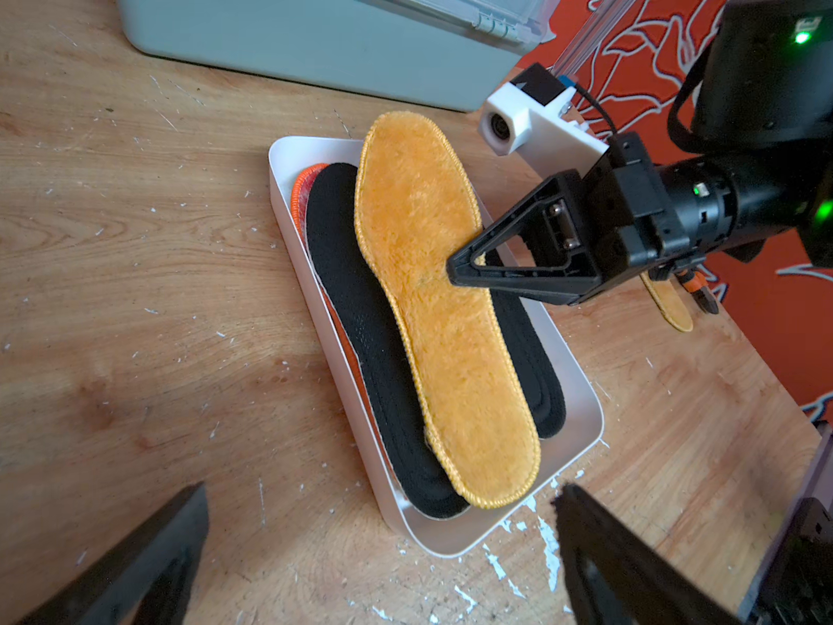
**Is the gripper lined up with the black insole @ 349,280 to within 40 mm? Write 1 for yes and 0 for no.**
1

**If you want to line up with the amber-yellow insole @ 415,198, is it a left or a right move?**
right

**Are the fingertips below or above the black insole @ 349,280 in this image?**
below

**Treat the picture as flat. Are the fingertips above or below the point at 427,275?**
below

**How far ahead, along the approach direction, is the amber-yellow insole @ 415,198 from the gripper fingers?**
173 mm

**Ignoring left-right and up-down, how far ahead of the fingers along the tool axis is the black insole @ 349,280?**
147 mm

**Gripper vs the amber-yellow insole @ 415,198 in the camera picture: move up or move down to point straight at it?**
up

